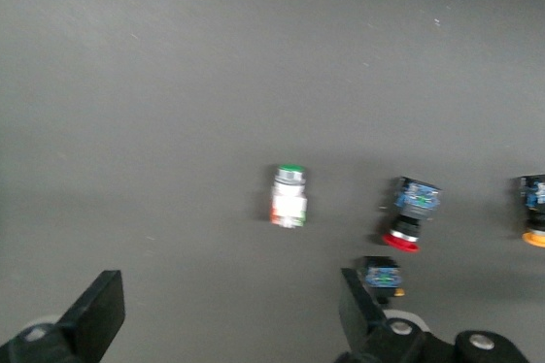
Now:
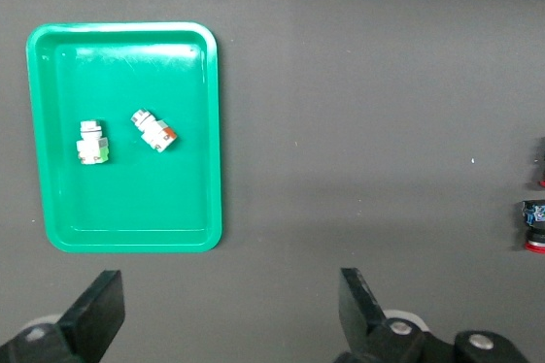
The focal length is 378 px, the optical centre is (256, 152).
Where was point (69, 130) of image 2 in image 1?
out of view
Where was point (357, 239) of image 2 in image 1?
[148, 287]
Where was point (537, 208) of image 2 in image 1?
[374, 270]
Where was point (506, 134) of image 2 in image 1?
[347, 170]
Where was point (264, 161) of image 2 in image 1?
[21, 177]
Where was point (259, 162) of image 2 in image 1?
[14, 177]
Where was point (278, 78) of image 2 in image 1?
[37, 65]
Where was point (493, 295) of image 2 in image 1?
out of view
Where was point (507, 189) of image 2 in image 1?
[345, 241]
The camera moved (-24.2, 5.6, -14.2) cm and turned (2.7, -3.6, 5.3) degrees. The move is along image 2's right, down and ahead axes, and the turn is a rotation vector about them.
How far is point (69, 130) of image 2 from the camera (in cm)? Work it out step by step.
Match in image 1: out of view, so can't triangulate
Depth by eye ≈ 56.3 cm
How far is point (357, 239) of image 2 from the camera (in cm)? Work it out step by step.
Match in image 1: (148, 287)
Lens distortion: small
With the camera's turn undone = (148, 287) rotated by (-2.7, 3.6, -5.3) degrees = (185, 314)
Shift in x = 185 − 357 = -172 px
Pixels from centre = 185 − 256 = -71 px
Depth = (focal length × move right − pixels from centre × move ahead) / shift = (378 × (-24.2) − (-71) × (-14.2)) / (-172) = (-9147.6 − 1008.2) / (-172) = -10155.8 / (-172) = 59.0 cm
